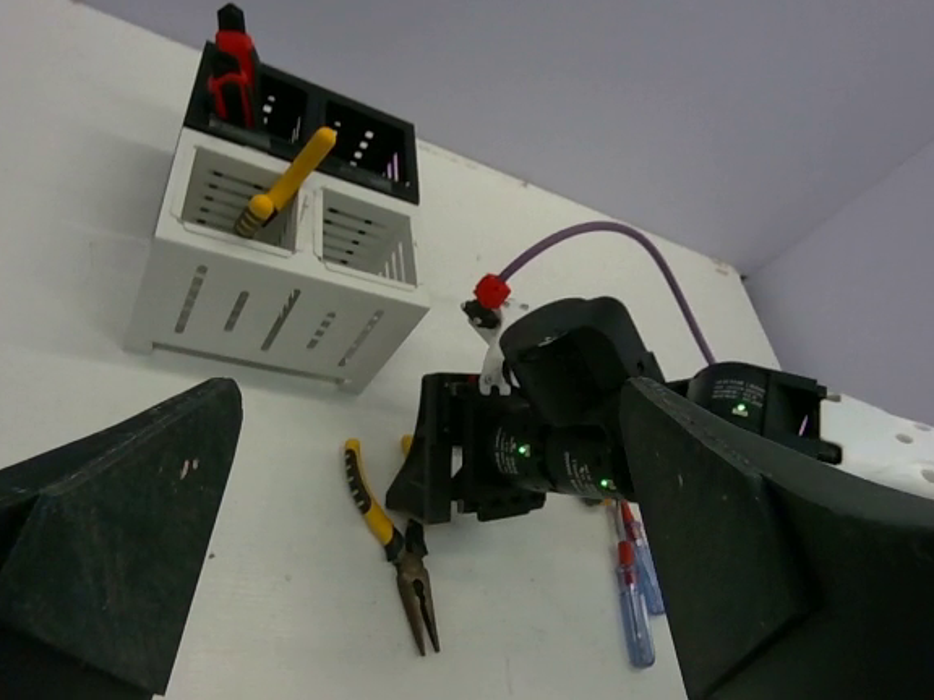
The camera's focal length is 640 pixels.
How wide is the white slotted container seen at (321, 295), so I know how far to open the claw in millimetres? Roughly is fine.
181 mm
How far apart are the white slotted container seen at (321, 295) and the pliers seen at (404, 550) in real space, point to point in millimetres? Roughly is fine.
199 mm
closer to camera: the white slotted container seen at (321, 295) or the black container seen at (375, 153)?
The white slotted container
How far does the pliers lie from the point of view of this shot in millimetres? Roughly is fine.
468 mm
